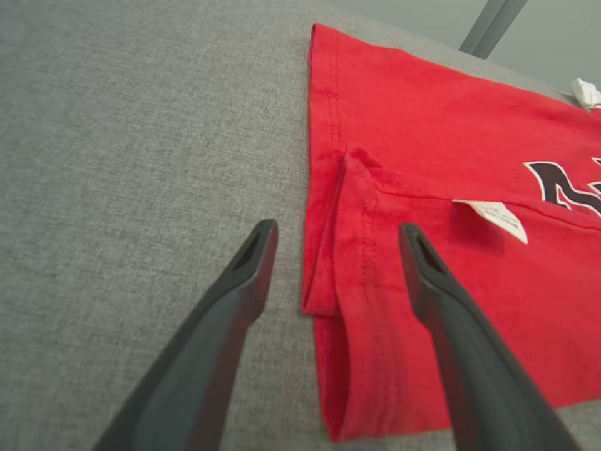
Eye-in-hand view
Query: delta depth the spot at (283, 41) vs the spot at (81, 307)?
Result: 9.2 centimeters
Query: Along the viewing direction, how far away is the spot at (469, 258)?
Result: 13.4 centimeters
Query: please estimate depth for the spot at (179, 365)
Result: 6.3 centimeters
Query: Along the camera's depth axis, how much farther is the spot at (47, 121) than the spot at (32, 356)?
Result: 3.8 centimeters
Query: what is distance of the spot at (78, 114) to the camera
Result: 13.5 centimeters
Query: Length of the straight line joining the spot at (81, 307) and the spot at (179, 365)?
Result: 5.8 centimeters
